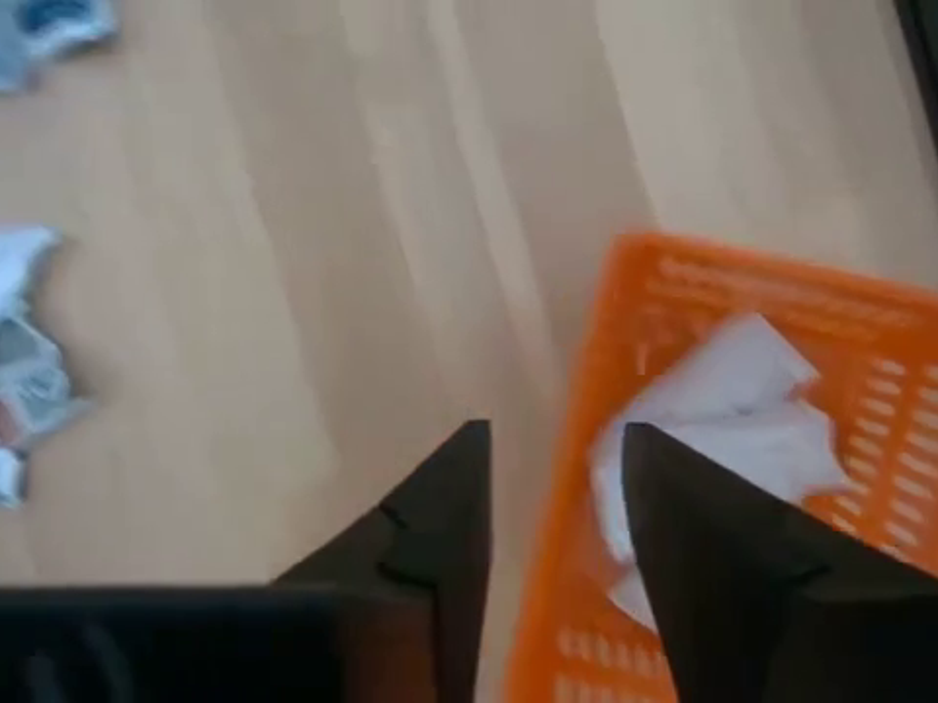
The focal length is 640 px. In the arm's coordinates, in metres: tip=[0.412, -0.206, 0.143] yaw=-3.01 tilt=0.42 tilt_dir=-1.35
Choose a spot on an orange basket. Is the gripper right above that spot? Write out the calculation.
Orange basket: pixel (911, 350)
Where the gripper would land: (529, 420)
Offset right in the picture: about 0.118 m
Offset up in the picture: about 0.025 m
Picture right, in the arm's axes = (cos(yaw), sin(yaw)) = (cos(-3.01), sin(-3.01)) = (-0.991, -0.131)
Picture up, in the arm's axes = (-sin(yaw), cos(yaw)) = (0.131, -0.991)
Move = offset right * picture right + offset up * picture up = 0.118 * (-0.991, -0.131) + 0.025 * (0.131, -0.991) = (-0.114, -0.040) m
New position = tip + move = (0.412, -0.206) + (-0.114, -0.040) = (0.298, -0.246) m
Distance to move = sqrt((-0.114)^2 + (-0.040)^2) = 0.121 m
Lined up (within 0.02 m)? 0.121 >= 0.02, so no
